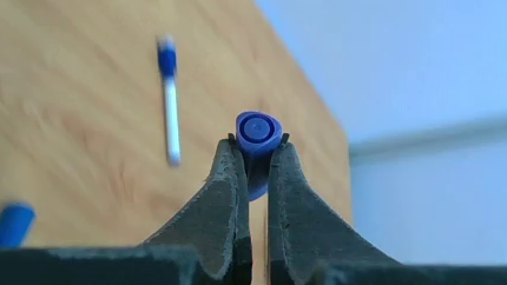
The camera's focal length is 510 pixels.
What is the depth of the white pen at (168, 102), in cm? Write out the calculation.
Real size ≈ 11.6 cm
Edges: (166, 35), (171, 164)
Apparent size = sqrt((171 - 166)^2 + (164 - 35)^2) = 129 px
Distance from the camera = focal length * real size / apparent size = 510 * 11.6 / 129 = 45.9 cm
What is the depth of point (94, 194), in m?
0.341
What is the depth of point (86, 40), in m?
0.369
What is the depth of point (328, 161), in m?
0.840
